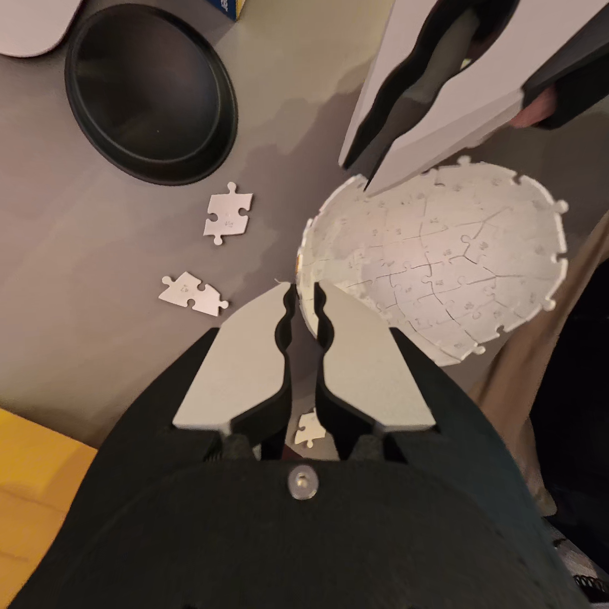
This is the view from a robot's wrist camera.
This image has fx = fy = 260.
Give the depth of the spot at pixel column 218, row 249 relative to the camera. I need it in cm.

Seen from the camera, the spot at pixel column 218, row 249 lies at a depth of 18.0 cm.

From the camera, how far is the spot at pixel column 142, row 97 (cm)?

From the lens, the spot at pixel column 142, row 97 is about 14.2 cm away.

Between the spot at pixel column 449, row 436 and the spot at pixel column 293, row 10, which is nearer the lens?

Of the two, the spot at pixel column 293, row 10 and the spot at pixel column 449, row 436, the one nearest the camera is the spot at pixel column 449, row 436.

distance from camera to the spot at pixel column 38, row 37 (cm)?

The z-distance from the camera to the spot at pixel column 38, row 37 is 13.3 cm.

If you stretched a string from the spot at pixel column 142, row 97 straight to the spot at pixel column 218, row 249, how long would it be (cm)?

The segment joining the spot at pixel column 142, row 97 and the spot at pixel column 218, row 249 has a length of 9.0 cm.

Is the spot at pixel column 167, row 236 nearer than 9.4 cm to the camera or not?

nope

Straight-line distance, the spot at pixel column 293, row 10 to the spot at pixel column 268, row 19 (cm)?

The spot at pixel column 293, row 10 and the spot at pixel column 268, row 19 are 1.8 cm apart.

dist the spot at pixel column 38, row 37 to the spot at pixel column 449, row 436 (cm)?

As the crow flies, the spot at pixel column 38, row 37 to the spot at pixel column 449, row 436 is 25.3 cm.

